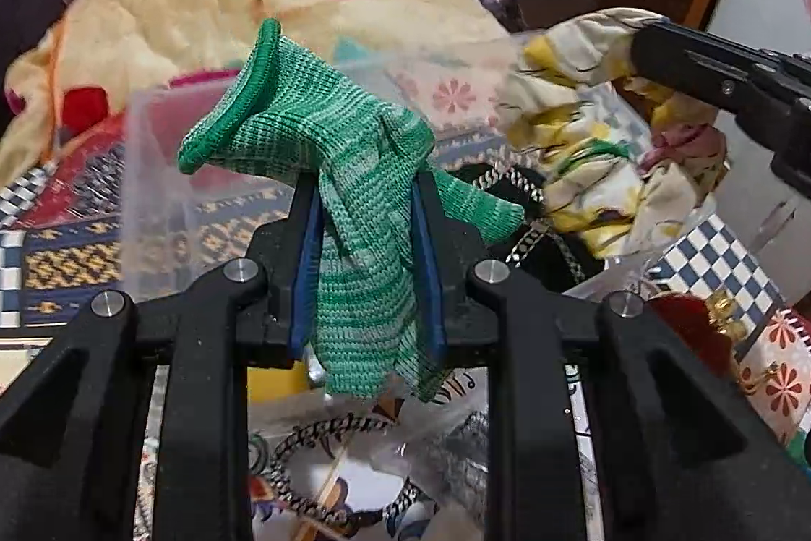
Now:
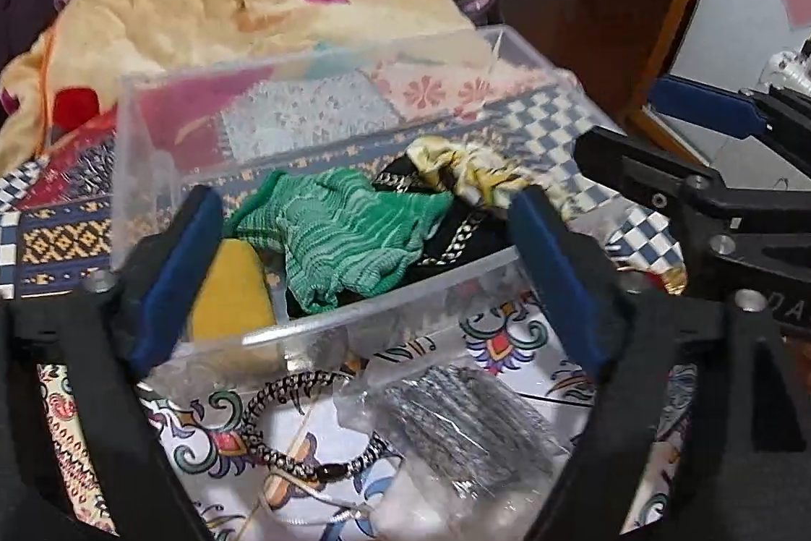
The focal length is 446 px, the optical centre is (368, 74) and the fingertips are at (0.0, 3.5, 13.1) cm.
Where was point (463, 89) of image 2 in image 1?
[493, 93]
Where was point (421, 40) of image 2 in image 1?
[444, 37]
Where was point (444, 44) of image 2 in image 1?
[469, 42]
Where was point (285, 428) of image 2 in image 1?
[315, 473]
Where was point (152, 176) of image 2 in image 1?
[163, 194]
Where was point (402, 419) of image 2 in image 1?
[442, 466]
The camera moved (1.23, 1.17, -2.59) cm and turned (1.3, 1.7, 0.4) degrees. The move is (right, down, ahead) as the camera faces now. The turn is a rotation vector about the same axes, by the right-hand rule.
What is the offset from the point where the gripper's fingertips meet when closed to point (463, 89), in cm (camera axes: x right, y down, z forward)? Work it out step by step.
In image 1: (493, 93)
Lens distortion: too large to triangulate
Estimated depth ≈ 32.8 cm
Right of the camera = (x - centre x) * depth / focal length = (463 - 368) * 32.8 / 446 = 7.0 cm
Down from the camera = (y - centre y) * depth / focal length = (89 - 74) * 32.8 / 446 = 1.1 cm
From the fingertips = (right, down, depth) - fingertips = (7.0, 1.1, 32.8) - (0.0, 3.5, 13.1) = (7.0, -2.4, 19.7) cm
Is that point where the fingertips would close? no
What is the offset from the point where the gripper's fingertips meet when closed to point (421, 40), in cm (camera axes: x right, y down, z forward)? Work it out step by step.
In image 1: (444, 37)
Lens distortion: small
With the camera's turn undone = (444, 37) rotated by (-1.3, -1.7, -0.4) degrees = (430, 47)
Parallax in x = 430 - 421 = 9 px, too small to triangulate
Estimated depth ≈ 28.7 cm
Right of the camera = (x - centre x) * depth / focal length = (421 - 368) * 28.7 / 446 = 3.4 cm
Down from the camera = (y - centre y) * depth / focal length = (40 - 74) * 28.7 / 446 = -2.2 cm
From the fingertips = (right, down, depth) - fingertips = (3.4, -2.2, 28.7) - (0.0, 3.5, 13.1) = (3.4, -5.7, 15.6) cm
Is that point where the fingertips would close? no
